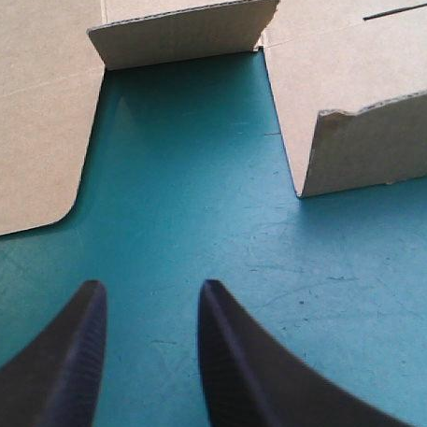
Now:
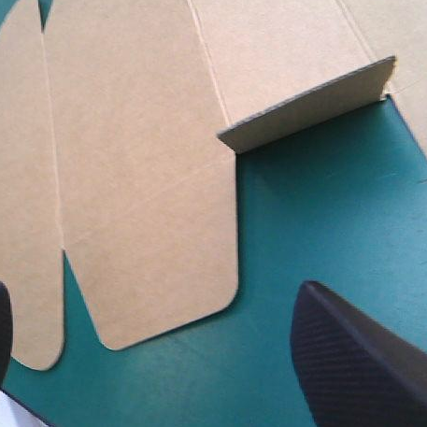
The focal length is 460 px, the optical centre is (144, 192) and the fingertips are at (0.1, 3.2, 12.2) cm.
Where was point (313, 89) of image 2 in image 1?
[196, 8]
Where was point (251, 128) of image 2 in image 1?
[126, 36]
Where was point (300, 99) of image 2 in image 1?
[181, 15]
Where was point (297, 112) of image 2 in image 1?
[175, 32]
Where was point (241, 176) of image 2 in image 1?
[106, 95]
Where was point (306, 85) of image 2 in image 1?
[191, 6]
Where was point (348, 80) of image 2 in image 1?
[231, 10]
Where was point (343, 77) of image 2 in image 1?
[227, 3]
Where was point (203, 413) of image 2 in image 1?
[6, 322]
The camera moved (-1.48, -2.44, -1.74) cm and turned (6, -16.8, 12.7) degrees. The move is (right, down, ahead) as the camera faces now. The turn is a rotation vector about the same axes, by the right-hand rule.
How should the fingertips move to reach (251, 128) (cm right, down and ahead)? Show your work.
Same point in image 1: (126, 36)
Lens distortion: small
Corrected for the turn = (126, 36) rotated by (-6, 16.8, -12.7) degrees = (232, 78)
Parallax in y = 78 - 128 = -50 px
Pixels from centre = 78 - 192 = -114 px
Depth = (focal length * move down - pixels from centre * move ahead) / parallax = (460 * (-2.44) - (-114) * (-1.74)) / (-50) = (-1122.4 - 198.36) / (-50) = -1320.76 / (-50) = 26.4 cm
Right of the camera = (x - centre x) * depth / focal length = (251 - 144) * 26.4 / 460 = 6.1 cm
Down from the camera = (y - centre y) * depth / focal length = (128 - 192) * 26.4 / 460 = -3.7 cm
Offset = (right, down, depth) - fingertips = (6.1, -3.7, 26.4) - (0.1, 3.2, 12.2) = (6.0, -6.9, 14.2) cm
Would closing now pinch that exact spot? no
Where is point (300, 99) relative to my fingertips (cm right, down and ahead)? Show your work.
Same point in image 1: (181, 15)
Lens distortion: small
Corrected for the turn = (181, 15) rotated by (-6, 16.8, -12.7) degrees = (282, 41)
Parallax in y = 41 - 99 = -58 px
Pixels from centre = 41 - 192 = -151 px
Depth = (focal length * move down - pixels from centre * move ahead) / parallax = (460 * (-2.44) - (-151) * (-1.74)) / (-58) = (-1122.4 - 262.74) / (-58) = -1385.14 / (-58) = 23.9 cm
Right of the camera = (x - centre x) * depth / focal length = (300 - 144) * 23.9 / 460 = 8.1 cm
Down from the camera = (y - centre y) * depth / focal length = (99 - 192) * 23.9 / 460 = -4.8 cm
Offset = (right, down, depth) - fingertips = (8.1, -4.8, 23.9) - (0.1, 3.2, 12.2) = (8.0, -8.0, 11.7) cm
Would closing now pinch that exact spot? no
